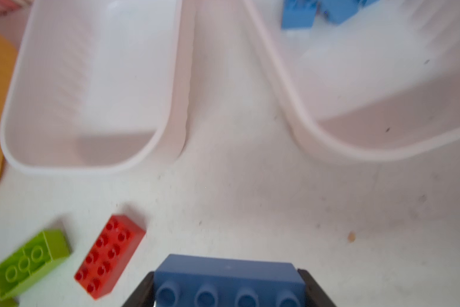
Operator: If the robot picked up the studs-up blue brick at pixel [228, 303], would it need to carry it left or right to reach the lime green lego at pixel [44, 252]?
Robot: Left.
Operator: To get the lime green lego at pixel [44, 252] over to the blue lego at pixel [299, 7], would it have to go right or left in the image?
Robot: Right.
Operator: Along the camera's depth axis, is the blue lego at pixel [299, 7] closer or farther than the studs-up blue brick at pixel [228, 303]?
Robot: Farther.
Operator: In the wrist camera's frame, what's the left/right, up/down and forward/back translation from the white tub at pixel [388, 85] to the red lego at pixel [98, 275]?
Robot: Left 26.0 cm, then down 15.9 cm, then back 0.2 cm.
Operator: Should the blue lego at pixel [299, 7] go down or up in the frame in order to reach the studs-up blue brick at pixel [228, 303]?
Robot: Down.
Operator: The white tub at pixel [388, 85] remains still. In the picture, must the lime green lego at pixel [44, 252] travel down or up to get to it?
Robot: Up.
